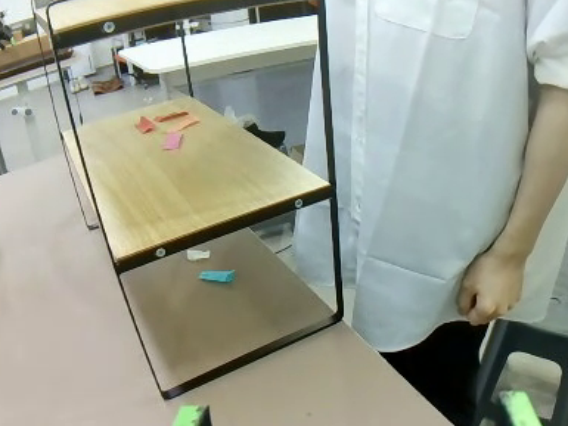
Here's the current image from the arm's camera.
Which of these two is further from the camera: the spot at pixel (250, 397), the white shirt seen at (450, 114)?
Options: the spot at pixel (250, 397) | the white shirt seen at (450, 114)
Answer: the white shirt seen at (450, 114)
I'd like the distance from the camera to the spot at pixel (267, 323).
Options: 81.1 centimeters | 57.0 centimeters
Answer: 57.0 centimeters
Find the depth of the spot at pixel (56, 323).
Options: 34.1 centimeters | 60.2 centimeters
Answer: 60.2 centimeters
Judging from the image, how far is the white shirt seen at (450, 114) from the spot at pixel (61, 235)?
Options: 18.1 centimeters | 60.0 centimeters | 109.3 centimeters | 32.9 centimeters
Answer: 60.0 centimeters
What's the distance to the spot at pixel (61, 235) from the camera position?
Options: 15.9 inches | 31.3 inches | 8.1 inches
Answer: 31.3 inches
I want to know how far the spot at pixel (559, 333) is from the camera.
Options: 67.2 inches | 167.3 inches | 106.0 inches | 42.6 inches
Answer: 42.6 inches
